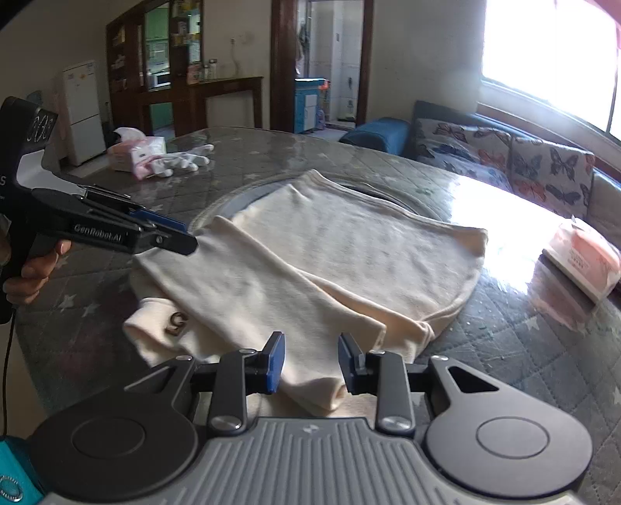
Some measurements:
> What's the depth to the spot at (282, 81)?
about 210.8 cm
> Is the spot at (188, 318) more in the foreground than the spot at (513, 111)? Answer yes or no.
yes
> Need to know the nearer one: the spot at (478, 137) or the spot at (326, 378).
the spot at (326, 378)
